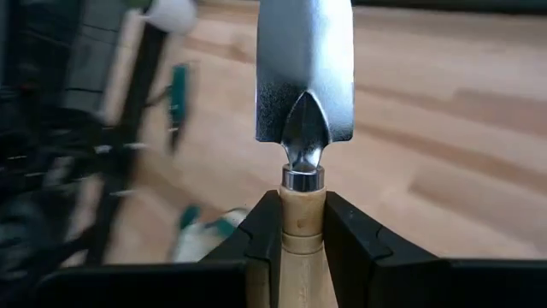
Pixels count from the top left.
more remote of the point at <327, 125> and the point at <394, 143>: the point at <394, 143>
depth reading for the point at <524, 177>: 234 millimeters
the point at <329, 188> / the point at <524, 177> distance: 181 millimeters
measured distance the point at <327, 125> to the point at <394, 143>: 231 millimeters
